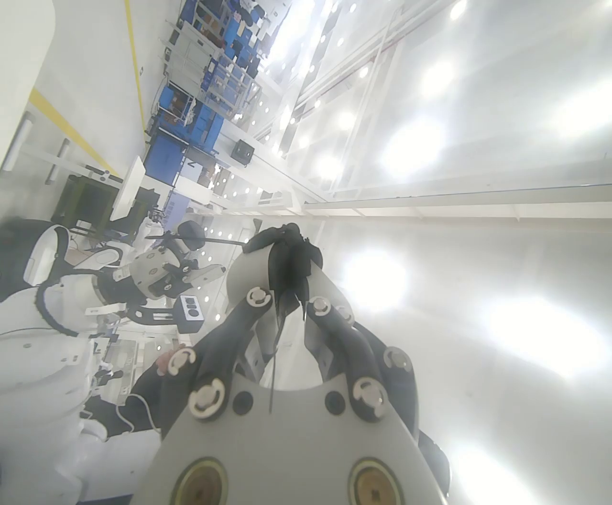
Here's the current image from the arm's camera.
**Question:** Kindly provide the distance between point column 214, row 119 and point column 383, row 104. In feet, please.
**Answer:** approximately 12.4 feet

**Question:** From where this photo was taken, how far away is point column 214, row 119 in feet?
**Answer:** approximately 16.8 feet

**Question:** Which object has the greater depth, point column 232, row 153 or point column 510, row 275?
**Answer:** point column 232, row 153

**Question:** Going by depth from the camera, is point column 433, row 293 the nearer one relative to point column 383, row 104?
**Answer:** yes

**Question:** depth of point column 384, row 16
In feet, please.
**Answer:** approximately 13.8 feet

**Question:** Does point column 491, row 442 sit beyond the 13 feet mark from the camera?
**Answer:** no

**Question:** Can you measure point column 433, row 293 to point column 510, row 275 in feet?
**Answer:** approximately 2.2 feet

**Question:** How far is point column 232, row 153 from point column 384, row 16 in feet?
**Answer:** approximately 13.8 feet

